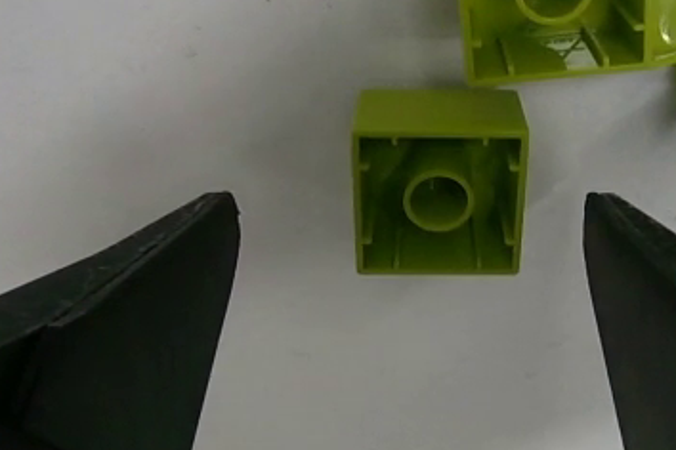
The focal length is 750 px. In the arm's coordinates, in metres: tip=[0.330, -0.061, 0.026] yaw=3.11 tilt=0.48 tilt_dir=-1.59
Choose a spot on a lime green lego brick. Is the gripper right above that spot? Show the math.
Lime green lego brick: pixel (440, 155)
Going straight down, the gripper lands at: (405, 208)
Gap right in the image ≈ 0.007 m
Gap up in the image ≈ 0.015 m
Image right, in the arm's axes = (cos(yaw), sin(yaw)) = (cos(3.11), sin(3.11)) = (-1.000, 0.032)
Image up, in the arm's axes = (-sin(yaw), cos(yaw)) = (-0.032, -1.000)
Move = gap right × image right + gap up × image up = 0.007 × (-1.000, 0.032) + 0.015 × (-0.032, -1.000) = (-0.007, -0.015) m
New position = tip + move = (0.330, -0.061) + (-0.007, -0.015) = (0.323, -0.076) m
Distance to move = √((-0.007)² + (-0.015)²) = 0.017 m
Lined up (within 0.02 m)? 0.017 < 0.02, so yes
